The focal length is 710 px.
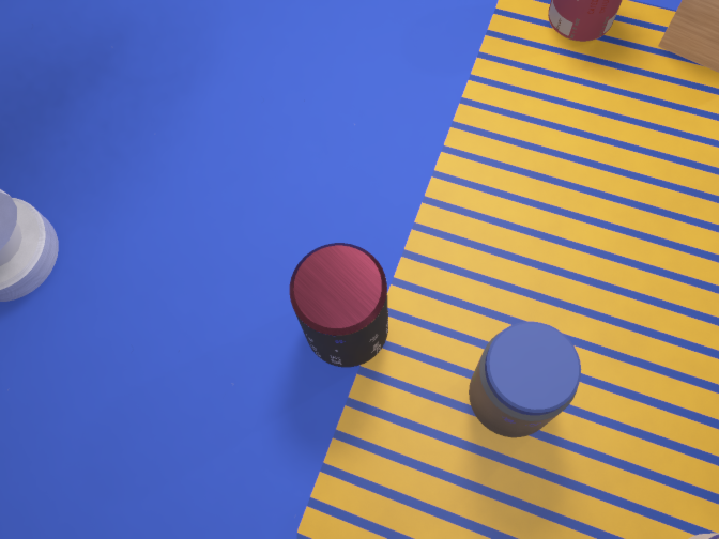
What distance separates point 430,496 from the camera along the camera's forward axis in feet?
1.901

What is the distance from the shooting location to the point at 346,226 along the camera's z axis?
0.671 metres

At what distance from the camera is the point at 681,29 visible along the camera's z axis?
69.1 centimetres

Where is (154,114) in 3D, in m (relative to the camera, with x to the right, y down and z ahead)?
(-0.210, -0.159, 0.727)

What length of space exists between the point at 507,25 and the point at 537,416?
43.1cm

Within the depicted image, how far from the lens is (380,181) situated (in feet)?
2.252

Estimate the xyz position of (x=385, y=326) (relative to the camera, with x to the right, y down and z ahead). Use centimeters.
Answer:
(2.2, 4.7, 58.7)

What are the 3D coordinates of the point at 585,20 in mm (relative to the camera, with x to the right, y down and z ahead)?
(221, -243, 699)

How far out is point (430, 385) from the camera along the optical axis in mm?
612

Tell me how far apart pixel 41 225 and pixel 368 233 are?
0.302 meters

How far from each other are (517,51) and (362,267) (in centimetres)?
33.6

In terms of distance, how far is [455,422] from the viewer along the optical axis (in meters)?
0.600

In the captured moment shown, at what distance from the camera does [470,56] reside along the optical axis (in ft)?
2.406

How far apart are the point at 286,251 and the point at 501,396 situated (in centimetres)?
25.9

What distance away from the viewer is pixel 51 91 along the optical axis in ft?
2.441

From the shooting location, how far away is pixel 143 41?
0.762 metres

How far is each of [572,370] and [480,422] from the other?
12.4 centimetres
